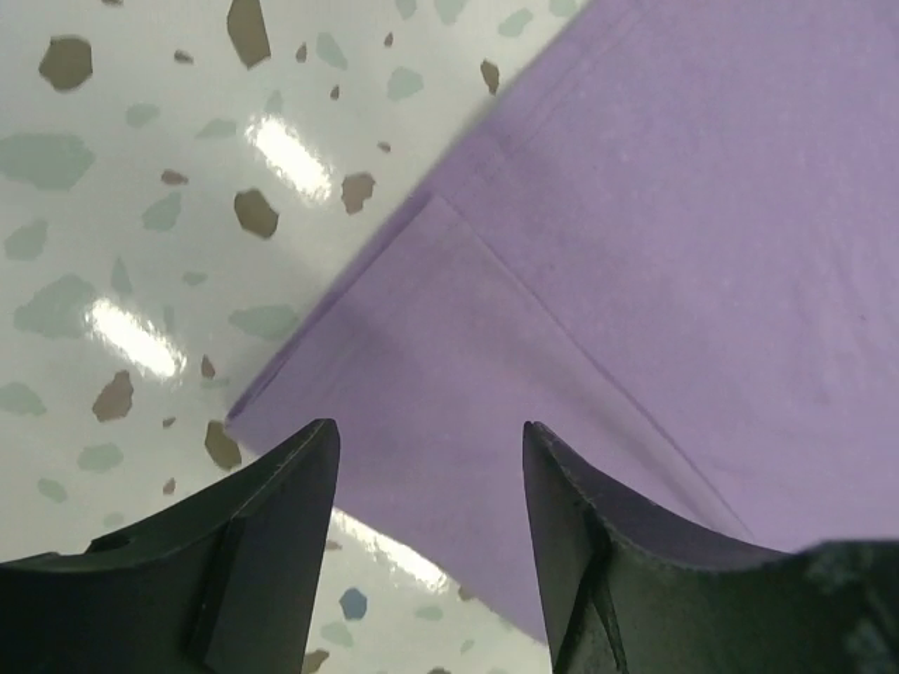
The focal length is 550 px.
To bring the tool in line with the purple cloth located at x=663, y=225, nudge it right.
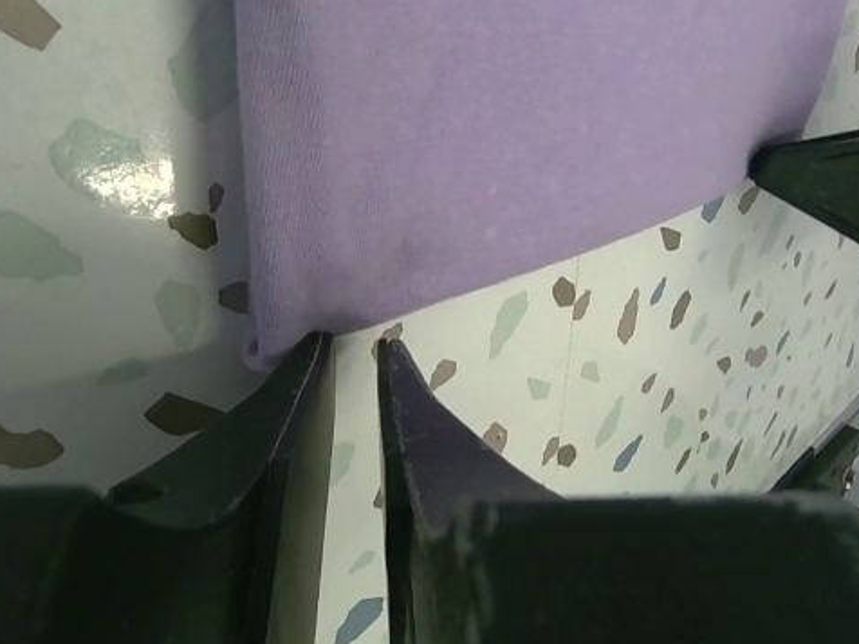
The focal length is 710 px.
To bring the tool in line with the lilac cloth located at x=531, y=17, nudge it right.
